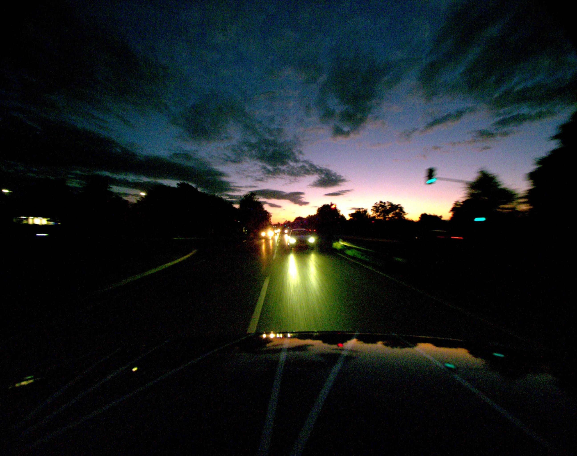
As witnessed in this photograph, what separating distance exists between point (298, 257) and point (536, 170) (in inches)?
986

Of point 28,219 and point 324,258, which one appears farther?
point 28,219

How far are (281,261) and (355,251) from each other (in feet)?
13.6

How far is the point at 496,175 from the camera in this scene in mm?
21102

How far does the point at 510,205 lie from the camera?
19.1 m

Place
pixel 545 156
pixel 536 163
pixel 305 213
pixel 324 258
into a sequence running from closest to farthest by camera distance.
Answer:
pixel 324 258 < pixel 545 156 < pixel 536 163 < pixel 305 213

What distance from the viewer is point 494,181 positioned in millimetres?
19982

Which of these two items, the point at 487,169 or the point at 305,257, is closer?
the point at 305,257

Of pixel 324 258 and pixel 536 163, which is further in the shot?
pixel 536 163

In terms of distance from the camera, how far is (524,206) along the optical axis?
19.9 meters

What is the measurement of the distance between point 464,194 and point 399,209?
4689 centimetres

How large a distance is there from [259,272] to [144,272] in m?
4.14

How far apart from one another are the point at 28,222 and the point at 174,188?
174ft

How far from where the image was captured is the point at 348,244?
37.9 ft

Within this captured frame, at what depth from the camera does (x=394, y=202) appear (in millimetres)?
66886

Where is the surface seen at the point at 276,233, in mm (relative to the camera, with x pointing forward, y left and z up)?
(47014, 3095, -648)

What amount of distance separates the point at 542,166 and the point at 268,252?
87.2ft

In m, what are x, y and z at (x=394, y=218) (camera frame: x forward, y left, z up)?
(64.57, -33.36, 3.86)

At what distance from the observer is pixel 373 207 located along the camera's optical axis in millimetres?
72631

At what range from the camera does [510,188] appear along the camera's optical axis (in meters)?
20.6

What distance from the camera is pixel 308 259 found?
1032cm

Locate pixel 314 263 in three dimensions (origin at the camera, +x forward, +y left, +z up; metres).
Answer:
(8.92, -1.11, -1.48)

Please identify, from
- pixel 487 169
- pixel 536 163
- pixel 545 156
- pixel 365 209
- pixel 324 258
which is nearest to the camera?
pixel 324 258
